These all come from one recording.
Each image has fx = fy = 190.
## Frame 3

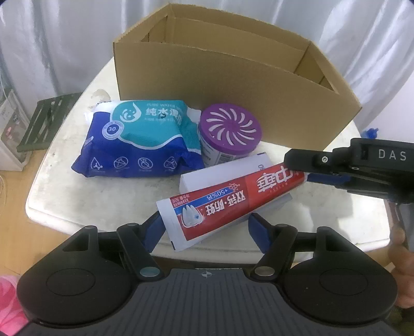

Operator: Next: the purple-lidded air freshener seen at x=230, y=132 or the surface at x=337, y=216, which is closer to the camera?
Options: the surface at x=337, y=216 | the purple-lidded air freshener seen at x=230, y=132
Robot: the purple-lidded air freshener seen at x=230, y=132
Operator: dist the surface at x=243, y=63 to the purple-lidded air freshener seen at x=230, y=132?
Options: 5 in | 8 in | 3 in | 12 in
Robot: 3 in
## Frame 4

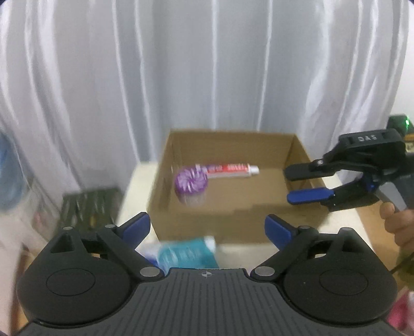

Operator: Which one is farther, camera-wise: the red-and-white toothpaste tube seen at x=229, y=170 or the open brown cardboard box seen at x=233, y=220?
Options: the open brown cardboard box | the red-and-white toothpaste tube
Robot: the red-and-white toothpaste tube
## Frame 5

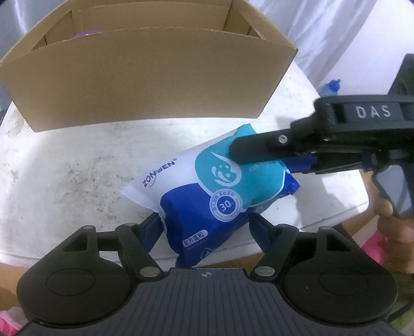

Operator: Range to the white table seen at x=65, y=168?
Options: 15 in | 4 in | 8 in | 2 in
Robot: 8 in
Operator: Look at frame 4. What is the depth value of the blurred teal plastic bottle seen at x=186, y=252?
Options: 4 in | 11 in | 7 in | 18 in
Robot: 11 in
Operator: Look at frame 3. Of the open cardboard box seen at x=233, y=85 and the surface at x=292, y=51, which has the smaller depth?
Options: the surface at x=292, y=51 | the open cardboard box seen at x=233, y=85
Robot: the open cardboard box seen at x=233, y=85
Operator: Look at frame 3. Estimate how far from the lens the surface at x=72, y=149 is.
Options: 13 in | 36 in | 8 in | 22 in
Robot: 8 in
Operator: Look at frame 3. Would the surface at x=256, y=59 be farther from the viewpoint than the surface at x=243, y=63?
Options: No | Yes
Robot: Yes
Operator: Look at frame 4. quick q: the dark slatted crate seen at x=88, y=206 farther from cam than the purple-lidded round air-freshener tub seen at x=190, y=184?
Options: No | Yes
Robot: Yes
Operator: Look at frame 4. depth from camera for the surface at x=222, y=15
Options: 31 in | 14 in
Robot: 14 in
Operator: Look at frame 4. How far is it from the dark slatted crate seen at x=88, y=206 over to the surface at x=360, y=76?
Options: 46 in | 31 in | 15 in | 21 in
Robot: 46 in
